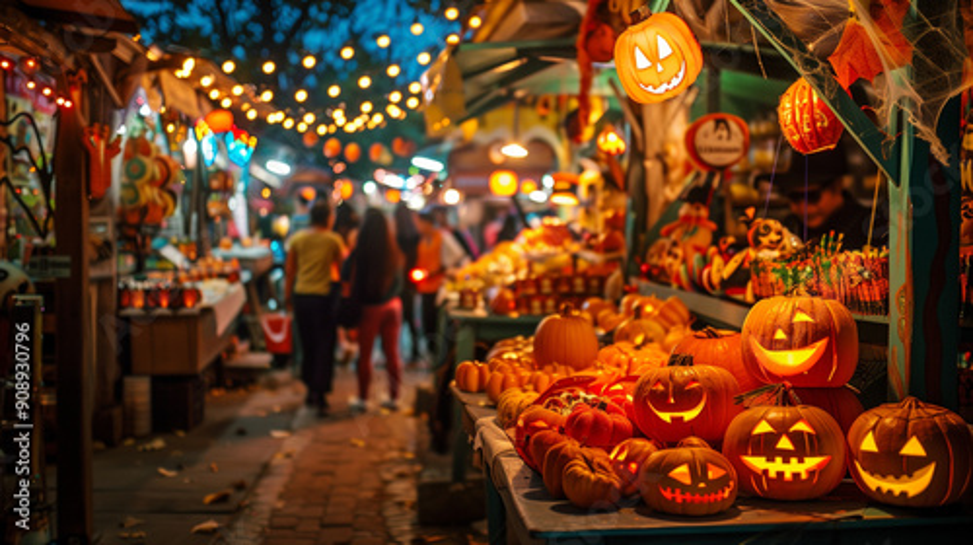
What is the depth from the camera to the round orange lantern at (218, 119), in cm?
861.7
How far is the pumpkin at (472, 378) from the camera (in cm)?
558.6
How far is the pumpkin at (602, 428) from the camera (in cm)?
385.9
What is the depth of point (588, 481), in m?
3.275
